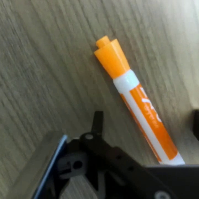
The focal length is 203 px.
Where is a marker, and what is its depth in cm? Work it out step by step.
Pixel: (142, 110)
Endpoints: (128, 108), (148, 97)
Span in pixels = sqrt((148 - 128)^2 + (108 - 97)^2) = 23 px
True span ≈ 1.8 cm
Depth = focal length * true span / span in pixels = 203 * 1.8 / 23 = 15.9 cm
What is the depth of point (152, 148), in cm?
16.8
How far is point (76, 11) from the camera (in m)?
0.151
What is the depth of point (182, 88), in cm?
16.1
